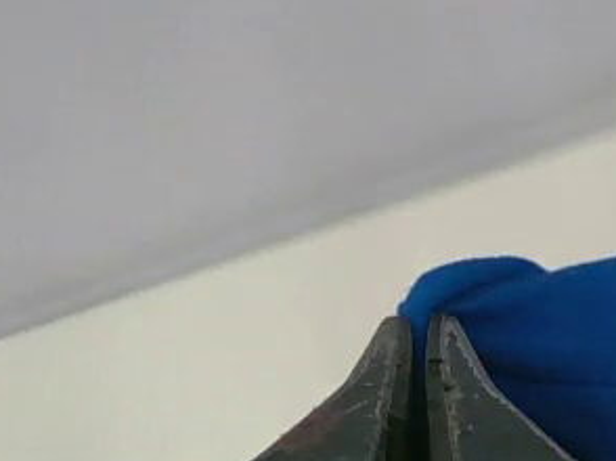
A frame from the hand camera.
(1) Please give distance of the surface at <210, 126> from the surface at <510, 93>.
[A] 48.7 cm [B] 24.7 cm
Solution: [B]
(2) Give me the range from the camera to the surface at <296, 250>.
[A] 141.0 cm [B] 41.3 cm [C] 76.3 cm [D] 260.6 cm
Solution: [C]
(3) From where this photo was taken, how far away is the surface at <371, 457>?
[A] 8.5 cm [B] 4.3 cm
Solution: [A]
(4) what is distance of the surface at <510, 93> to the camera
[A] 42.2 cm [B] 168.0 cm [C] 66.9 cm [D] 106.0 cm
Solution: [C]
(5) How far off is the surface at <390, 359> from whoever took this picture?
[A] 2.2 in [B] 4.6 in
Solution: [B]
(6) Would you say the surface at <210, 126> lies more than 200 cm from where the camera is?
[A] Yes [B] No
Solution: [B]
